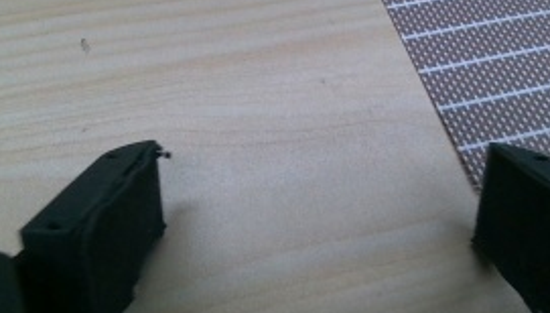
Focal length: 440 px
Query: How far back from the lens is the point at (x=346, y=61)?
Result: roughly 12.6 centimeters
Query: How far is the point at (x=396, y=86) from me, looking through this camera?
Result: roughly 12.2 centimeters
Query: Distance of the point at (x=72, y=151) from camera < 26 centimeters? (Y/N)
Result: Y
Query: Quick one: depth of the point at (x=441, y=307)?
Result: roughly 9.6 centimeters
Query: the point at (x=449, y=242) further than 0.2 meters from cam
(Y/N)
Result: N
